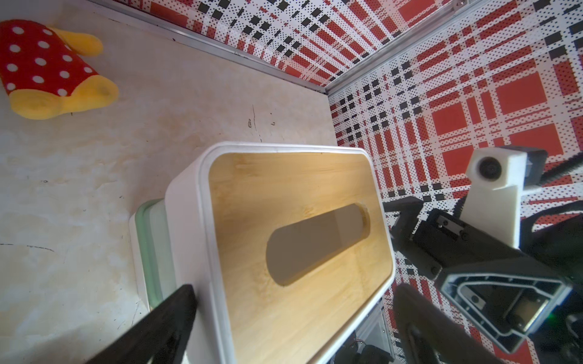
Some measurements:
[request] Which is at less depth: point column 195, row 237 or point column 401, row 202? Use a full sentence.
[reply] Comparing point column 195, row 237 with point column 401, row 202, the nearer to the camera is point column 195, row 237.
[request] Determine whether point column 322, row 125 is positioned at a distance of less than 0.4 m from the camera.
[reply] nope
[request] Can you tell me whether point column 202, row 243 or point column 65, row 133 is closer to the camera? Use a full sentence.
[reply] Of point column 202, row 243 and point column 65, row 133, the shallower in depth is point column 202, row 243.
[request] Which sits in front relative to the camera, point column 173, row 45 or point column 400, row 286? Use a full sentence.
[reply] The nearer to the camera, of point column 173, row 45 and point column 400, row 286, is point column 400, row 286.
